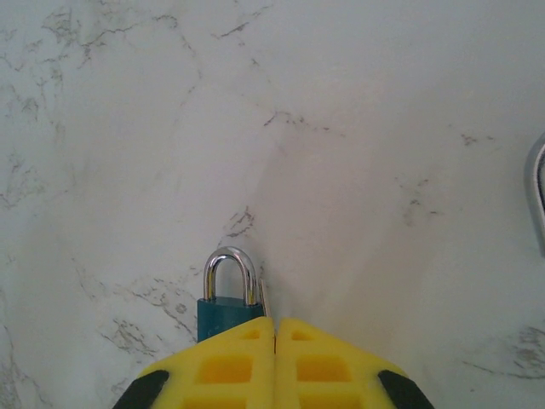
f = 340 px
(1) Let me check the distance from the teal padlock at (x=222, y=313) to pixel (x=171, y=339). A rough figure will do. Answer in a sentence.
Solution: The vector from the teal padlock at (x=222, y=313) to pixel (x=171, y=339) has a length of 4 centimeters.
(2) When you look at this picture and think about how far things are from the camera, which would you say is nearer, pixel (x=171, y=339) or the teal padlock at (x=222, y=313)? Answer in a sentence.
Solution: Comparing how far pixel (x=171, y=339) and the teal padlock at (x=222, y=313) are from the camera, the nearer is the teal padlock at (x=222, y=313).
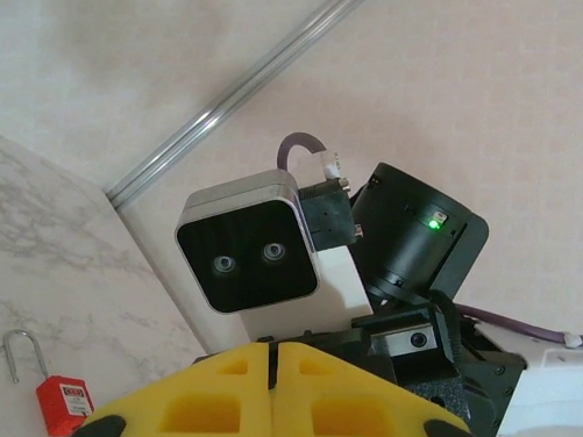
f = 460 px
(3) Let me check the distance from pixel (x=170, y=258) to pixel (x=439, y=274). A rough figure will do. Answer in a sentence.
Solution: The vector from pixel (x=170, y=258) to pixel (x=439, y=274) has a length of 72 centimeters.
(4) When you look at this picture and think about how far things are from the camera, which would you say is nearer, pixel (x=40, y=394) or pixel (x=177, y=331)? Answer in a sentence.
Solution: Comparing how far pixel (x=40, y=394) and pixel (x=177, y=331) are from the camera, the nearer is pixel (x=40, y=394).
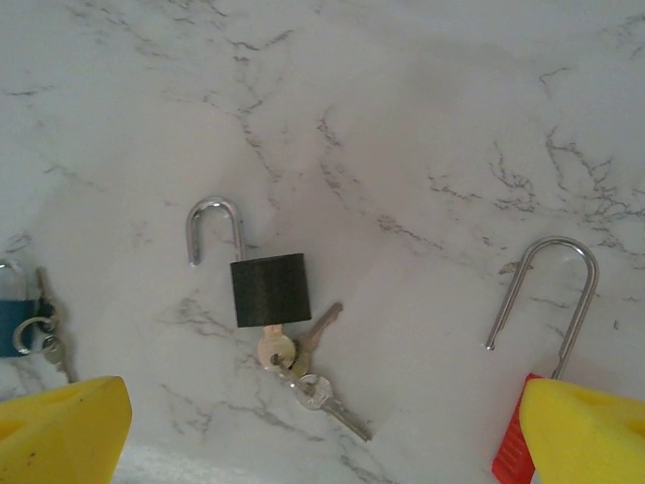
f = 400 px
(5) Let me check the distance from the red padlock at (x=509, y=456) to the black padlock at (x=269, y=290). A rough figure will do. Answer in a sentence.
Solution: The vector from the red padlock at (x=509, y=456) to the black padlock at (x=269, y=290) has a length of 12 centimeters.
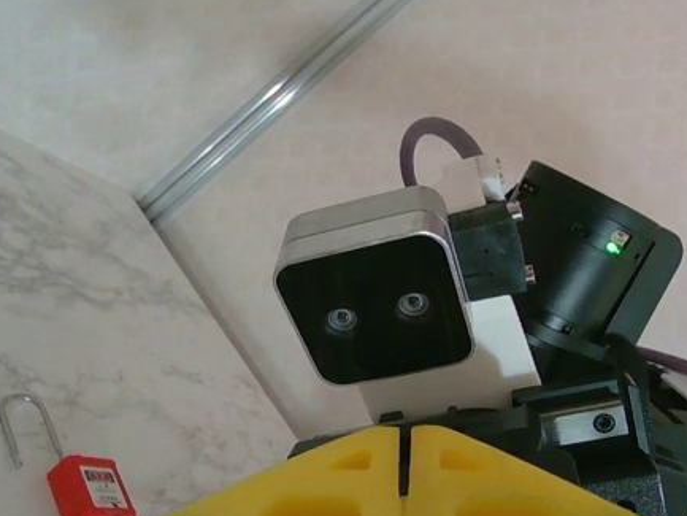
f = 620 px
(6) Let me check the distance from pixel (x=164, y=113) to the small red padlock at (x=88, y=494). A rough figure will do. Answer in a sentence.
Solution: The vector from pixel (x=164, y=113) to the small red padlock at (x=88, y=494) has a length of 59 centimeters.
